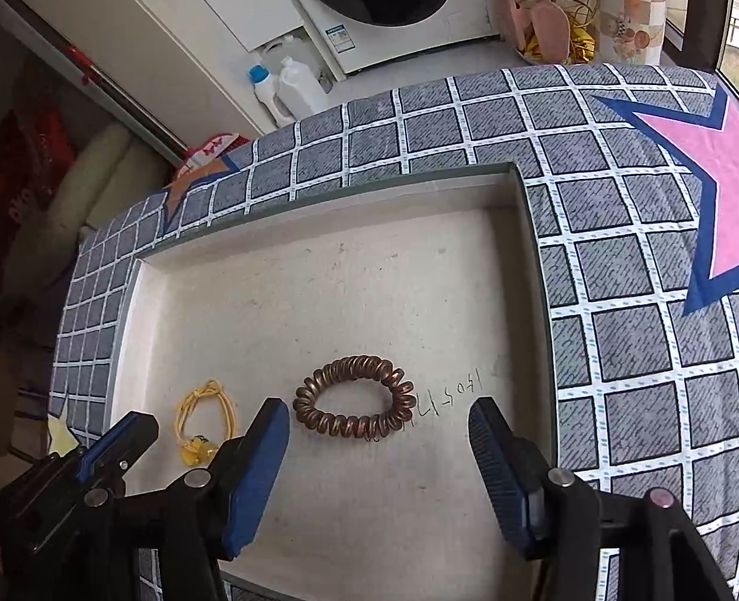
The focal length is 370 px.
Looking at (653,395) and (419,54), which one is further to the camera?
(419,54)

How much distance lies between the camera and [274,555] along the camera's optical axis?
168 mm

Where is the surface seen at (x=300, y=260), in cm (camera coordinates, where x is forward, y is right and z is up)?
(23.1, -4.4, 2.6)

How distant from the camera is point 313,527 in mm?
167

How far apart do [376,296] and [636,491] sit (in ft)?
0.551

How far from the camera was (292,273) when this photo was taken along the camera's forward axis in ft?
0.752

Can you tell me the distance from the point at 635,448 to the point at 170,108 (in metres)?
1.216

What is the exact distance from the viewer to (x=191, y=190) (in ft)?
1.037

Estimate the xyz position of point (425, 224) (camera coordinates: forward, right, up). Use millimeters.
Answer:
(205, 31, 43)

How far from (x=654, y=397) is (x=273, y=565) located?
8.65 inches

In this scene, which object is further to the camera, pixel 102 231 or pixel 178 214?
pixel 102 231

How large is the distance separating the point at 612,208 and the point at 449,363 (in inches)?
4.90

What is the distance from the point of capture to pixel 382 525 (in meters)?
0.154

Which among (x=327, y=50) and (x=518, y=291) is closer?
(x=518, y=291)

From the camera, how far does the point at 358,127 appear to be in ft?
0.838

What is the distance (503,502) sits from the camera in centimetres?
7.6

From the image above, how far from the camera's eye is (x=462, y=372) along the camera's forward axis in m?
0.167
